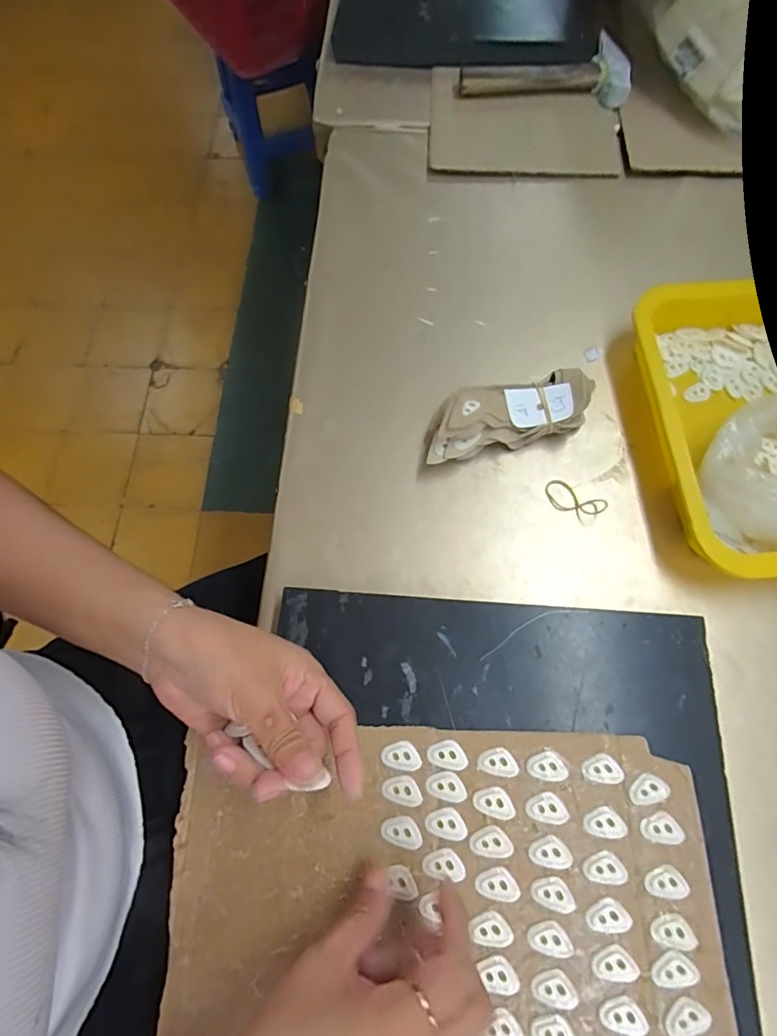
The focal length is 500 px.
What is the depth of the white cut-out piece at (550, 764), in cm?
31.8
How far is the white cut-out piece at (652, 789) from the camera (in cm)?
31.2
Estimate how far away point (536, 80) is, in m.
0.554
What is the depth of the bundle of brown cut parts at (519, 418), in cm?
41.6
